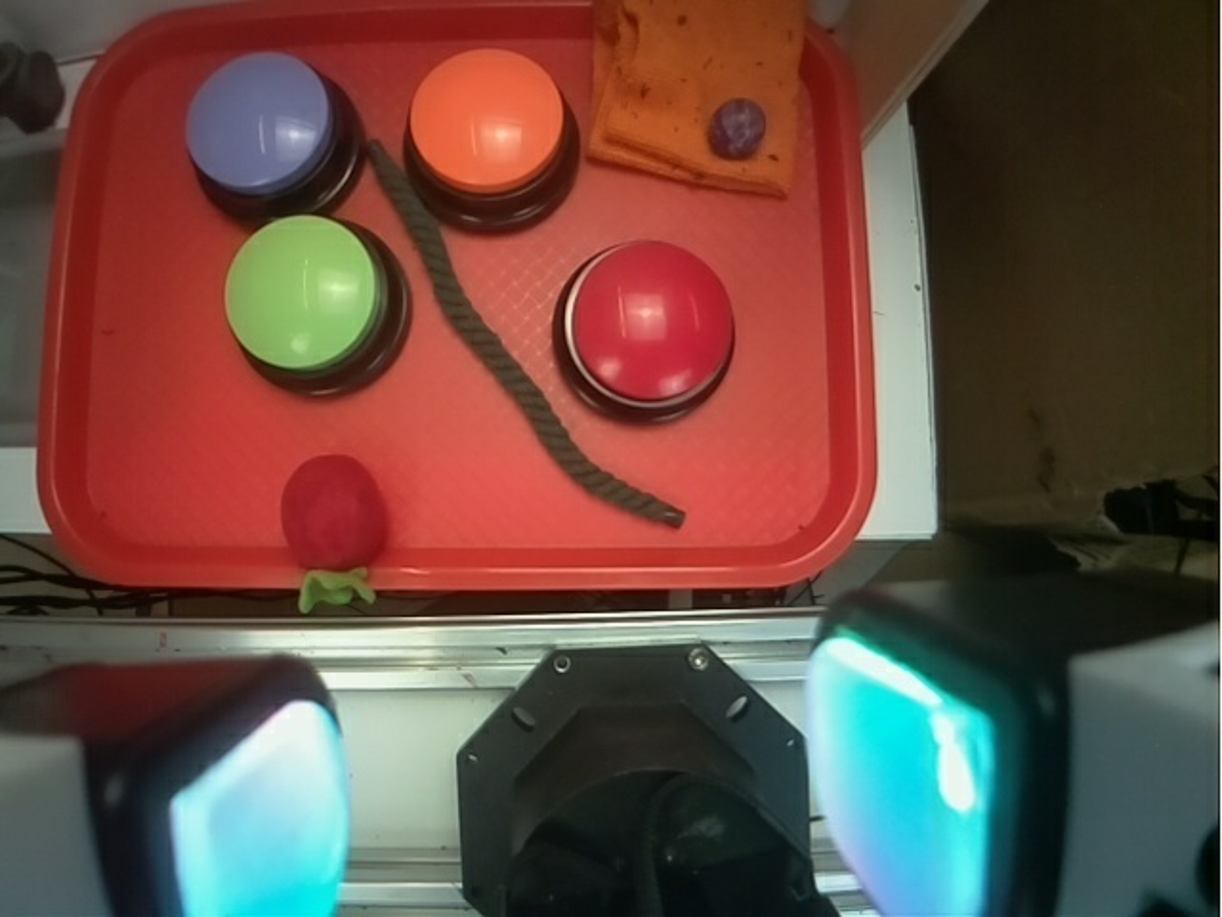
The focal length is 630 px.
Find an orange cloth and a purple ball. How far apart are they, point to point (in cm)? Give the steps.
Orange cloth: pixel (692, 86), depth: about 29.9 cm
Purple ball: pixel (739, 128), depth: about 28.9 cm
Difference in the image plane: about 3.3 cm
Depth difference = 29.9 - 28.9 = 1.0 cm
Total distance = sqrt(difference in the image plane^2 + depth difference^2) = sqrt(3.3^2 + 1.0^2) = 3.4 cm
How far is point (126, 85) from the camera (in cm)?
31.0
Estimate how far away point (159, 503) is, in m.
0.295
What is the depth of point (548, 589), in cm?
29.1
